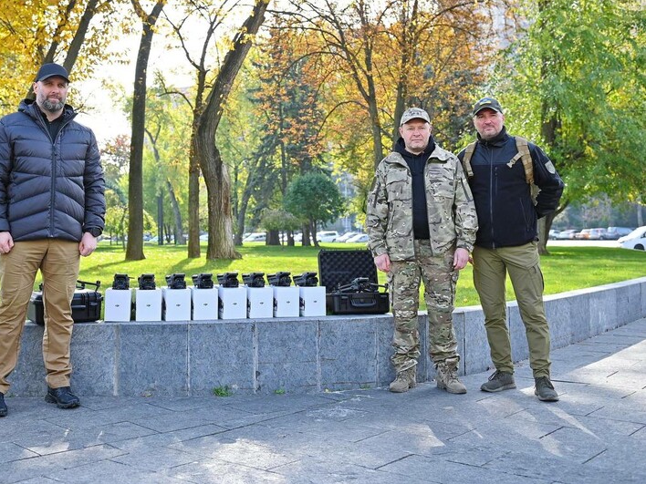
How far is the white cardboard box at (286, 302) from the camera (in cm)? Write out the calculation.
Endpoints: (286, 286), (286, 317)
Real span ≈ 26.5 cm
Apparent span = 317 − 286 = 31 px
Focal length ≈ 730 px
Depth = focal length × real span / apparent span = 730 × 26.5 / 31 = 624.0 cm
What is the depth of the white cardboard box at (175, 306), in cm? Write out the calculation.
Endpoints: (177, 289), (177, 321)
Real span ≈ 27.0 cm
Apparent span = 321 − 289 = 32 px
Depth = focal length × real span / apparent span = 730 × 27.0 / 32 = 615.9 cm
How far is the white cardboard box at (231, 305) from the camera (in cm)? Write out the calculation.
Endpoints: (233, 287), (233, 319)
Real span ≈ 27.1 cm
Apparent span = 319 − 287 = 32 px
Depth = focal length × real span / apparent span = 730 × 27.1 / 32 = 618.2 cm
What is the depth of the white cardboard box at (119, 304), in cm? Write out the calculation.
Endpoints: (111, 287), (111, 322)
Real span ≈ 28.3 cm
Apparent span = 322 − 287 = 35 px
Depth = focal length × real span / apparent span = 730 × 28.3 / 35 = 590.3 cm
